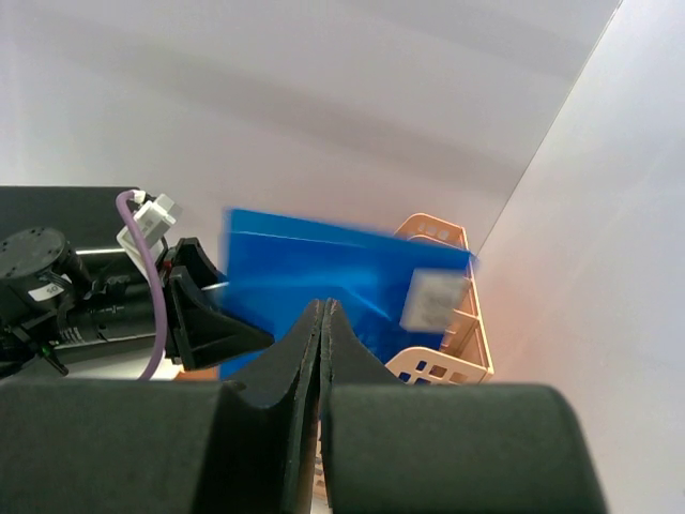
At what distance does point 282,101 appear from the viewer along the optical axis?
0.657 m

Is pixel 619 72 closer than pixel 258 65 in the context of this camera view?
Yes

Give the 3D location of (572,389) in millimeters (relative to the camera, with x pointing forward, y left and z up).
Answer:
(450, -248, -136)

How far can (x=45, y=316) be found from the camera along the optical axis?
13.72 inches

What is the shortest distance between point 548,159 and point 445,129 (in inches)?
6.40

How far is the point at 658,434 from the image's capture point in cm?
34.1

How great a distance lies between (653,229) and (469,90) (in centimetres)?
34.5

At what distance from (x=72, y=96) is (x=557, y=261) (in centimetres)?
77.0

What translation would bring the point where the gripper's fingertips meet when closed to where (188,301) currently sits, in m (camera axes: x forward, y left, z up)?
(0.212, 0.127, -0.016)

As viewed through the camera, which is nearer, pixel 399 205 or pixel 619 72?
pixel 619 72

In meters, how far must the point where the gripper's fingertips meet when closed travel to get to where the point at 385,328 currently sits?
0.307

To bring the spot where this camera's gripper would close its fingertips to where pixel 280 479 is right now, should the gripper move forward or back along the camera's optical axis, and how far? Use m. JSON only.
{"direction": "back", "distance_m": 0.091}

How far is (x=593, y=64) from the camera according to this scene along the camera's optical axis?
59.4 centimetres

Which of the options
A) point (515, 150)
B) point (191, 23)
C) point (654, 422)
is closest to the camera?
point (654, 422)

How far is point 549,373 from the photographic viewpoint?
49.1 centimetres

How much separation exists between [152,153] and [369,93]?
378mm

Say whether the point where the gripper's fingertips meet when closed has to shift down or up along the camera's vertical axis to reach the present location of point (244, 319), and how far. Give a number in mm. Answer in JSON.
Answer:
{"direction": "down", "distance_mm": 38}

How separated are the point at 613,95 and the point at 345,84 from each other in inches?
14.39

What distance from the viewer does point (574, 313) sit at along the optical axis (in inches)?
18.98

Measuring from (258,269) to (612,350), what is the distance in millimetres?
356

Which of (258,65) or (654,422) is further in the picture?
(258,65)

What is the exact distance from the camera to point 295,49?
0.620m

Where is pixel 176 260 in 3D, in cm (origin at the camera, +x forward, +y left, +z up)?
(39.5, 15.7, 0.3)

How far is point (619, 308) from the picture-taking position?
0.420 m

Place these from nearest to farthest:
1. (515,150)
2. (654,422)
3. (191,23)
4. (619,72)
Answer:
(654,422), (619,72), (191,23), (515,150)

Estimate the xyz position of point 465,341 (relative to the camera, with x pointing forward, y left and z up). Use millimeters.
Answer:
(453, -132, -84)

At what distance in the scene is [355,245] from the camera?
16.06 inches
